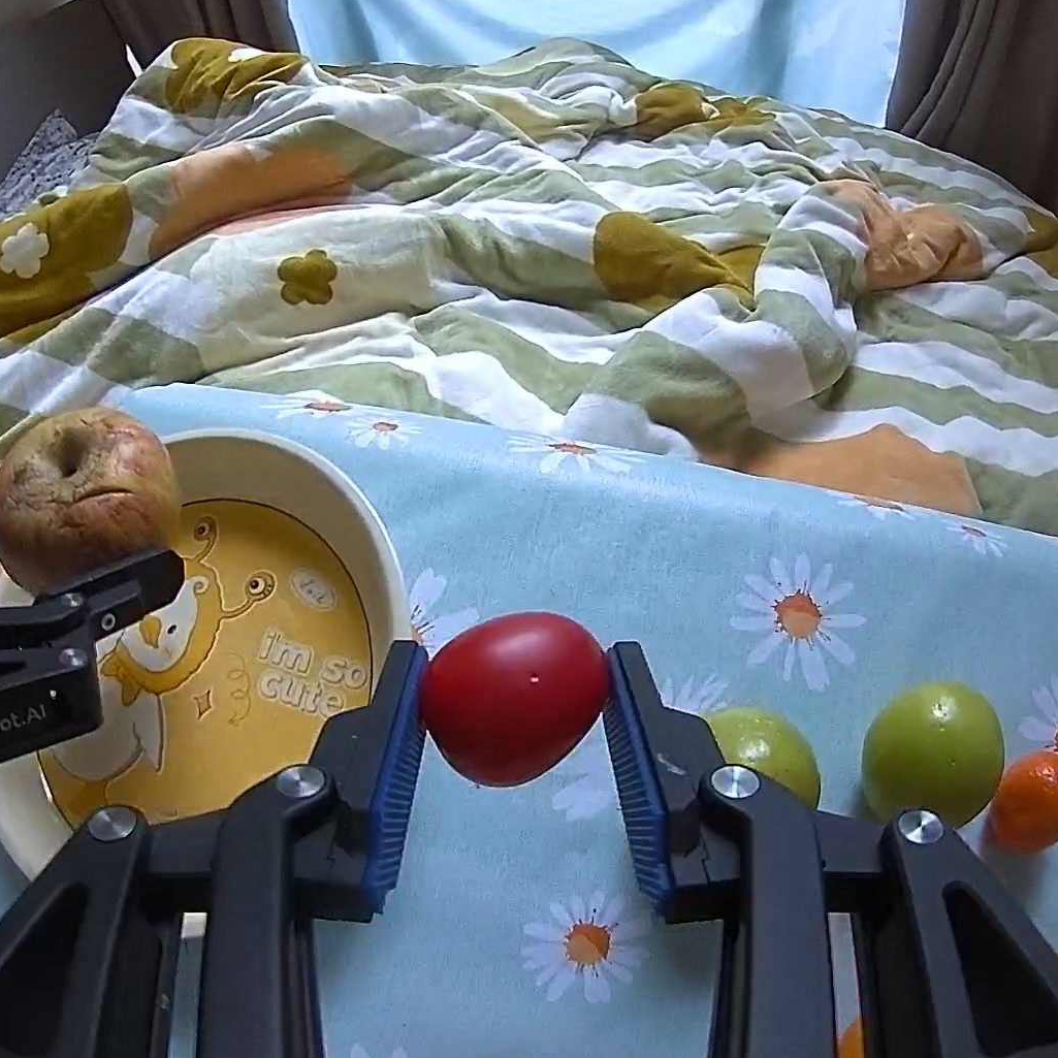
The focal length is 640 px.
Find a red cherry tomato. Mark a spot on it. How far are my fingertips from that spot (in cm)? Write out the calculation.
Where the fingertips would meet: pixel (515, 678), depth ≈ 12.9 cm
Red cherry tomato: pixel (511, 694), depth ≈ 10.1 cm
Forward = object depth - fingertip depth = 10.1 - 12.9 = -2.8 cm
Right of the fingertips ≈ -0.1 cm
Down from the fingertips ≈ -0.5 cm
Straight-line distance = √(forward² + right² + down²) = √((-2.8)² + (-0.1)² + (-0.5)²) = 2.8 cm
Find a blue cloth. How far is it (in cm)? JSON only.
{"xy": [459, 1006], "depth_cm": 15.5}
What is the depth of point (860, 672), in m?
0.207
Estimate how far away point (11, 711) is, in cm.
9.8
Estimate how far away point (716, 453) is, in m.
0.449
